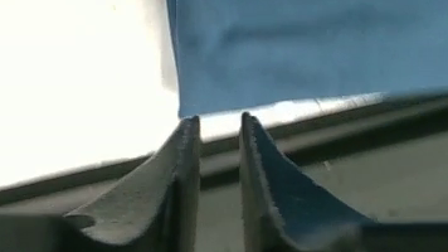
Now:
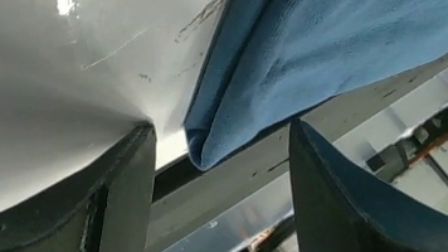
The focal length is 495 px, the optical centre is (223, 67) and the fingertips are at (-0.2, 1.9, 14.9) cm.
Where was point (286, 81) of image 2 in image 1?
[253, 53]
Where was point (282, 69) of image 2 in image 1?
[238, 36]
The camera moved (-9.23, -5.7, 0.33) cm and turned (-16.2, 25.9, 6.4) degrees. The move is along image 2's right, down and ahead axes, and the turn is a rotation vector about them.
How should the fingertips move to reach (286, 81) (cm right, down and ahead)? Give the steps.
Match in image 1: (253, 53)
Lens distortion: small
Corrected for the turn = (253, 53) rotated by (16.2, -25.9, -6.4) degrees = (2, -92)
Shift in x = 2 − 286 = -284 px
Pixels from centre = 2 − 223 = -221 px
Depth = (focal length × move right − pixels from centre × move ahead) / shift = (495 × (-9.23) − (-221) × 0.33) / (-284) = (-4568.85 − (-72.93)) / (-284) = -4495.92 / (-284) = 15.8 cm
Right of the camera = (x − centre x) × depth / focal length = (286 − 223) × 15.8 / 495 = 2.0 cm
Down from the camera = (y − centre y) × depth / focal length = (81 − 67) × 15.8 / 495 = 0.4 cm
From the fingertips = (right, down, depth) − fingertips = (2.0, 0.4, 15.8) − (-0.2, 1.9, 14.9) = (2.2, -1.5, 0.9) cm
Between the fingers? no
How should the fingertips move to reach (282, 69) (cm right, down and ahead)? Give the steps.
Match in image 1: (238, 36)
Lens distortion: small
Corrected for the turn = (238, 36) rotated by (16.2, -25.9, -6.4) degrees = (-21, -112)
Shift in x = -21 − 282 = -303 px
Pixels from centre = -21 − 223 = -244 px
Depth = (focal length × move right − pixels from centre × move ahead) / shift = (495 × (-9.23) − (-244) × 0.33) / (-303) = (-4568.85 − (-80.52)) / (-303) = -4488.33 / (-303) = 14.8 cm
Right of the camera = (x − centre x) × depth / focal length = (282 − 223) × 14.8 / 495 = 1.8 cm
Down from the camera = (y − centre y) × depth / focal length = (69 − 67) × 14.8 / 495 = 0.1 cm
From the fingertips = (right, down, depth) − fingertips = (1.8, 0.1, 14.8) − (-0.2, 1.9, 14.9) = (2.0, -1.8, -0.1) cm
Between the fingers? maybe
